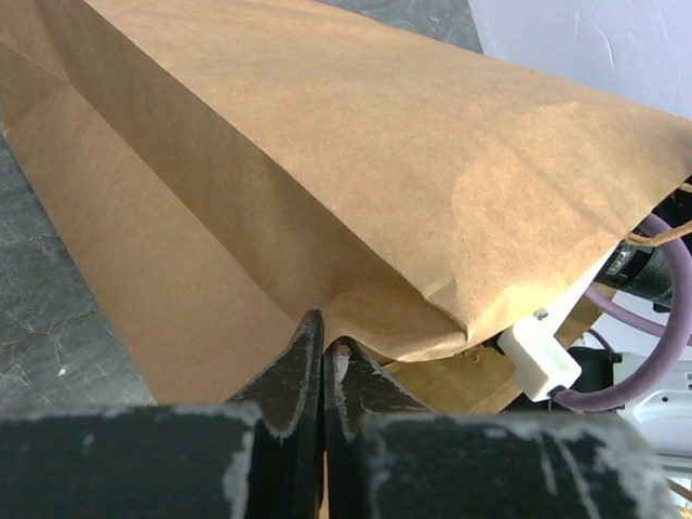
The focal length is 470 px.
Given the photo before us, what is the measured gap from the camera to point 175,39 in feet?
0.589

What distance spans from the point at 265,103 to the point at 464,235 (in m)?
0.080

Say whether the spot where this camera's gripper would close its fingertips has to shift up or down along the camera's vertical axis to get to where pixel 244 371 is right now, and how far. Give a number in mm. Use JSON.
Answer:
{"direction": "down", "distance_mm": 20}

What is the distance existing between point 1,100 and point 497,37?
2.537 feet

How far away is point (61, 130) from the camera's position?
242 mm

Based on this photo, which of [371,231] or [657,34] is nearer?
[371,231]

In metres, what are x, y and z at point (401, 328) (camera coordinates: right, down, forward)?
(0.013, 0.016, 0.113)

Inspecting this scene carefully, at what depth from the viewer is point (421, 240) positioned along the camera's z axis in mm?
121

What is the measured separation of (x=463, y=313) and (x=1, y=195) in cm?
29.9

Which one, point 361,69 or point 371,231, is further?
point 361,69

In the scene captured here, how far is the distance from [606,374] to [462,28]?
56.8cm

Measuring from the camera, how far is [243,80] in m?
0.165

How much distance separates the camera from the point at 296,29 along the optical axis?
0.221 m

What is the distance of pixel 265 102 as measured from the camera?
0.156m

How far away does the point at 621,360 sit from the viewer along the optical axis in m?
0.496

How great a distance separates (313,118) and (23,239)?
233 millimetres

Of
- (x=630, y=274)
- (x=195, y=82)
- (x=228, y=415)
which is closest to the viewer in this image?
(x=228, y=415)

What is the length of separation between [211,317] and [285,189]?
6.7cm

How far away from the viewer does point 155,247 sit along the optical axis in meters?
0.198

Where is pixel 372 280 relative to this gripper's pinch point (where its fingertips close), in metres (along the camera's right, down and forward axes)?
(0.014, -0.014, -0.028)

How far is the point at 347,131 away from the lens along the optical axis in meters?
0.150

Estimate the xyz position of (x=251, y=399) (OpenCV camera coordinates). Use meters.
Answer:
(-0.016, 0.024, 0.080)

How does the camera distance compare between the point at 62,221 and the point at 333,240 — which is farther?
the point at 62,221

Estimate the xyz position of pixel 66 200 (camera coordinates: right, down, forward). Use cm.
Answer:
(-15.3, -3.2, 24.9)

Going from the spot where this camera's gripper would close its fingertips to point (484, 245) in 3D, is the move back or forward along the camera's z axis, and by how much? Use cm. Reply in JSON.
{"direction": "back", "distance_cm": 2.4}

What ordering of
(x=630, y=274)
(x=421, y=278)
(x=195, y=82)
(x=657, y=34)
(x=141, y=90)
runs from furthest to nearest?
(x=657, y=34) → (x=630, y=274) → (x=141, y=90) → (x=195, y=82) → (x=421, y=278)

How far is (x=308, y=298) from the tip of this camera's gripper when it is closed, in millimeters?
10
